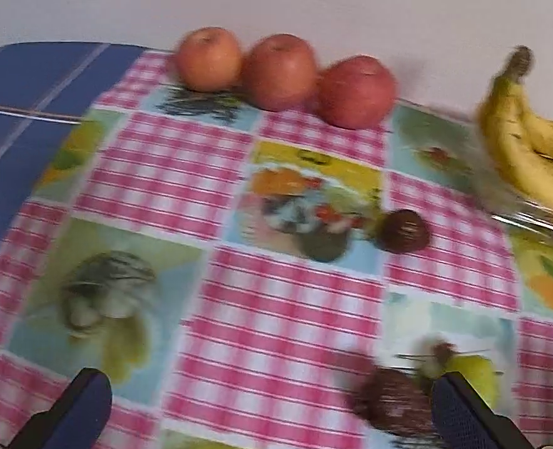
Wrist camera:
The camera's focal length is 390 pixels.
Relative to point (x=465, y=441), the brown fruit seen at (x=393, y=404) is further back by 111 mm.
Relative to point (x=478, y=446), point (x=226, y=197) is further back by 216 mm.
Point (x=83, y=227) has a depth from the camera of 260 mm.
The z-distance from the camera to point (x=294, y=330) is 236 mm.
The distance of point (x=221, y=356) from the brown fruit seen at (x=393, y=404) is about 105 mm.
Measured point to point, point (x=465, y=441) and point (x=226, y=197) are 239 mm apart.
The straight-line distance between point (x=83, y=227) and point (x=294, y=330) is 170 mm.
